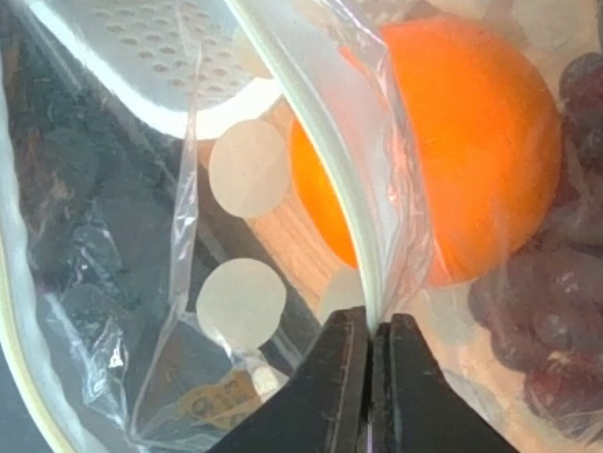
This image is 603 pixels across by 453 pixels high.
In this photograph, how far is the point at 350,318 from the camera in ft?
0.452

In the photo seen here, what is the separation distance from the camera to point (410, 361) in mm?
116

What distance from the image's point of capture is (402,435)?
0.091 meters

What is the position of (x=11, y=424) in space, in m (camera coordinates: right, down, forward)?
(-0.201, 0.139, 0.631)

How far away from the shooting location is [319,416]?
9.8cm

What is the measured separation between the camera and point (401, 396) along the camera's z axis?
10.2cm

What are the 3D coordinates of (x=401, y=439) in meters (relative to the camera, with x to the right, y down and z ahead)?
(0.010, 0.022, 0.089)

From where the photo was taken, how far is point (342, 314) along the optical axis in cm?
14.2

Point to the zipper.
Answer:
(324, 132)

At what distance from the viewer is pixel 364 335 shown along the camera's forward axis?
130 millimetres

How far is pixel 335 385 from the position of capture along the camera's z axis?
0.108 m
